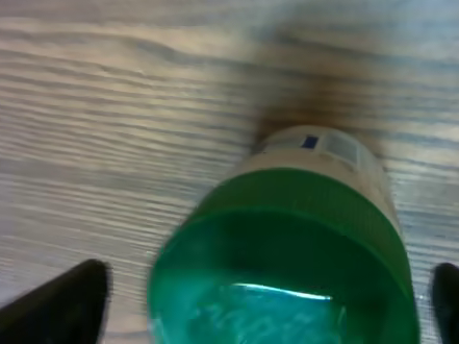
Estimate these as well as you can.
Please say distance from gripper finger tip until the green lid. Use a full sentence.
The separation between the fingertips and the green lid measures 27 mm.

